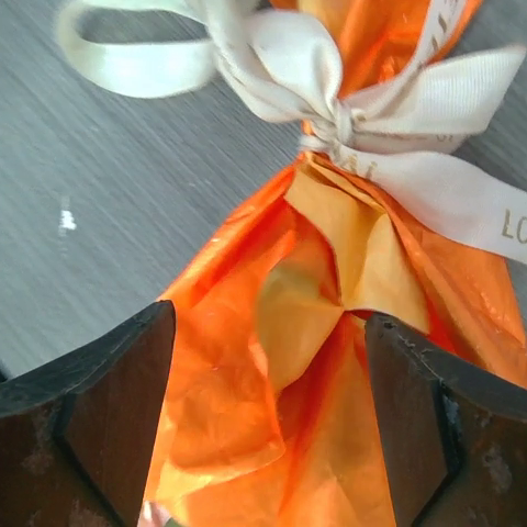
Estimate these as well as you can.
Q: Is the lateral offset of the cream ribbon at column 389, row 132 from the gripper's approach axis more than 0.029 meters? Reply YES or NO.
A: YES
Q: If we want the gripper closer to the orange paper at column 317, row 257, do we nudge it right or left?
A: right
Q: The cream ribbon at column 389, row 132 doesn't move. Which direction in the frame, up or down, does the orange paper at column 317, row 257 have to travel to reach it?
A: up
